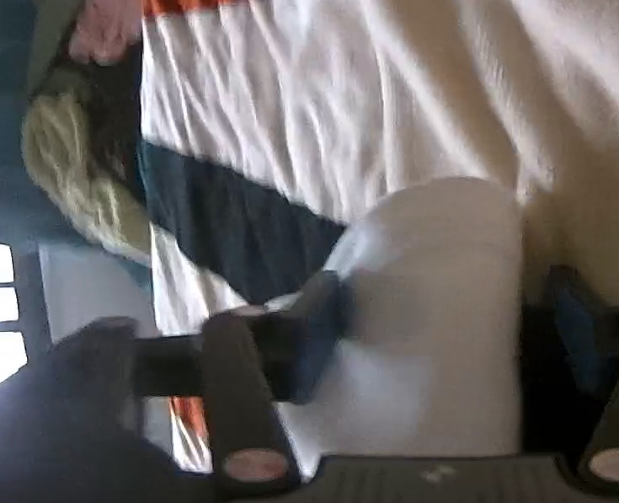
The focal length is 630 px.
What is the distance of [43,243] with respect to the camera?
5.303 feet

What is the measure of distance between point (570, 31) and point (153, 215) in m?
0.549

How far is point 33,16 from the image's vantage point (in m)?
1.536

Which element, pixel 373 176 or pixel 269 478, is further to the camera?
pixel 373 176

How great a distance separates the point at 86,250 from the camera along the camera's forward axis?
163.8 cm

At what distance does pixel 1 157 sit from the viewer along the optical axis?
1554 mm

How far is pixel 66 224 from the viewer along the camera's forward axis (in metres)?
1.622

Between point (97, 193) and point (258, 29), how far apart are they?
3.637 feet

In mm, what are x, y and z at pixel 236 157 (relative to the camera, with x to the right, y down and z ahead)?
(-51, -63, 430)

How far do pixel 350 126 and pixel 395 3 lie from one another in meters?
0.059

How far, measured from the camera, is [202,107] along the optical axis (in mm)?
477

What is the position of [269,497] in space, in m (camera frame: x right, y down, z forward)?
(-0.005, 0.025, 0.061)

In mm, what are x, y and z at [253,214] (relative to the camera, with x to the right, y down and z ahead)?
(-35, -23, 394)

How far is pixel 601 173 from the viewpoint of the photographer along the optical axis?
0.134 m

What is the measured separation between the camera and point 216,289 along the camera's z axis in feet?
1.613

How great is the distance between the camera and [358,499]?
0.193ft

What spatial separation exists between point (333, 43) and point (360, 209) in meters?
0.073

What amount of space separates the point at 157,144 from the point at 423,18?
17.16 inches

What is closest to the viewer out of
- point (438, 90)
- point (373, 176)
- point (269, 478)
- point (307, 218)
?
point (269, 478)

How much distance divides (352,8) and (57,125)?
1.330 meters

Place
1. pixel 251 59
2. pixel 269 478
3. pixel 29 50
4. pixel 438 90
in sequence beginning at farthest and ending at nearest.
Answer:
1. pixel 29 50
2. pixel 251 59
3. pixel 438 90
4. pixel 269 478

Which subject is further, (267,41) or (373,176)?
(267,41)

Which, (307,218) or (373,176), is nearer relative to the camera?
(373,176)
